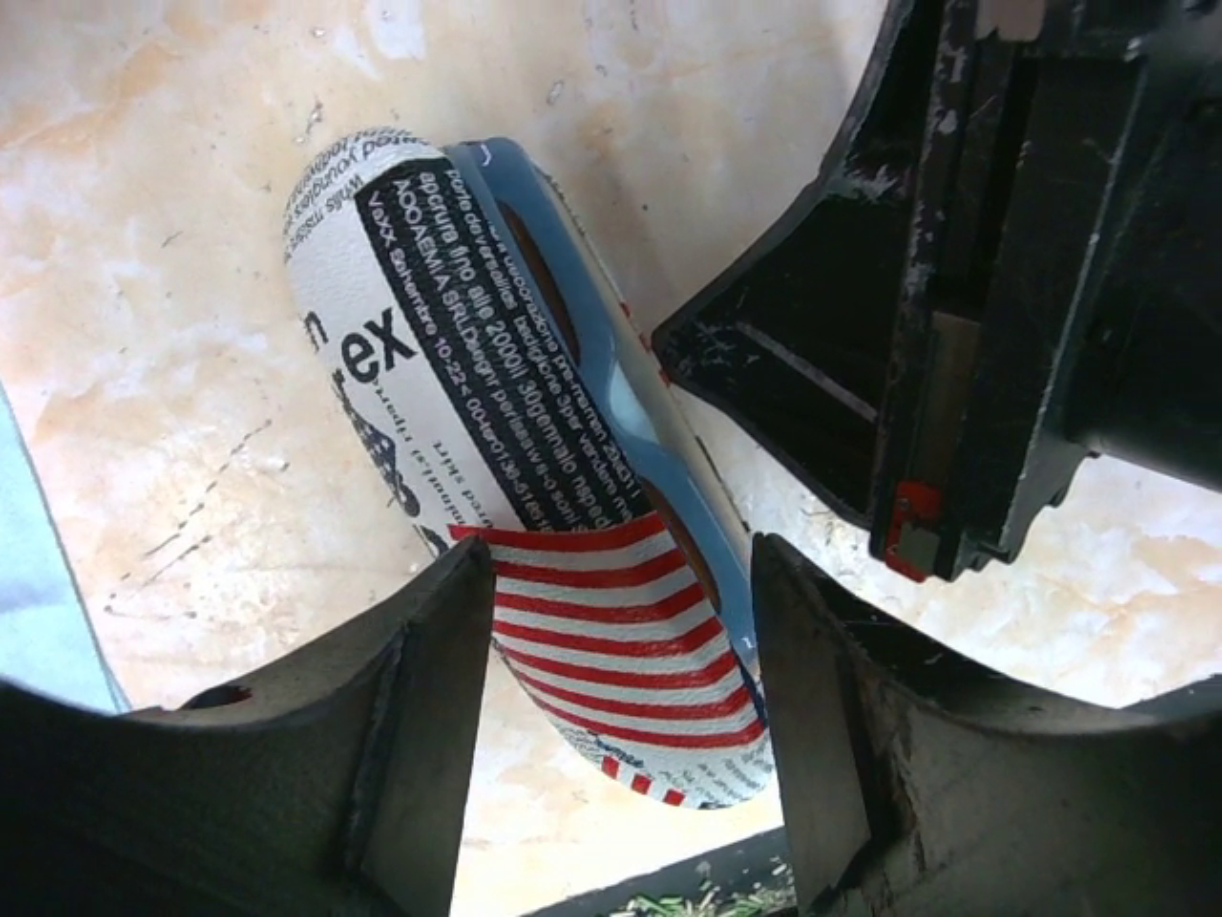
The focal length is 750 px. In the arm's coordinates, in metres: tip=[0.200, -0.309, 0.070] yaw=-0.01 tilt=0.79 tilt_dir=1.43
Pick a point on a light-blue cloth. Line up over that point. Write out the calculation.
Light-blue cloth: pixel (48, 644)
Going straight down, the gripper lands at: (625, 555)
Gap right in the picture: about -0.149 m
Gap up in the picture: about -0.032 m
Picture right, in the arm's axes = (cos(yaw), sin(yaw)) = (cos(-0.01), sin(-0.01)) = (1.000, -0.010)
Picture up, in the arm's axes = (-sin(yaw), cos(yaw)) = (0.010, 1.000)
Move = gap right * picture right + gap up * picture up = -0.149 * (1.000, -0.010) + (-0.032) * (0.010, 1.000) = (-0.149, -0.031) m
Goal = tip + move = (0.200, -0.309) + (-0.149, -0.031) = (0.051, -0.340) m
Distance to move = sqrt((-0.149)^2 + (-0.031)^2) = 0.152 m
Lined up already (within 0.02 m)? 0.152 >= 0.02, so no
